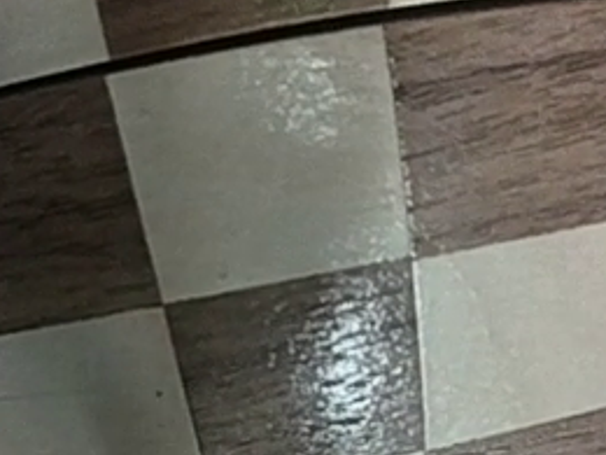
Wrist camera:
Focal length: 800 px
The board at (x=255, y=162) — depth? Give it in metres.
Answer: About 0.089 m.
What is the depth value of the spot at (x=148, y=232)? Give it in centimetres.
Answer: About 9.0 cm.
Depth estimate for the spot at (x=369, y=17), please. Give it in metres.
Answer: About 0.085 m.
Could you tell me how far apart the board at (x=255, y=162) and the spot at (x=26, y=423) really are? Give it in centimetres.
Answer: About 4.6 cm.
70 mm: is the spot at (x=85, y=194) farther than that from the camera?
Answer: Yep.
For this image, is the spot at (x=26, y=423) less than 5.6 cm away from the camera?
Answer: Nope.
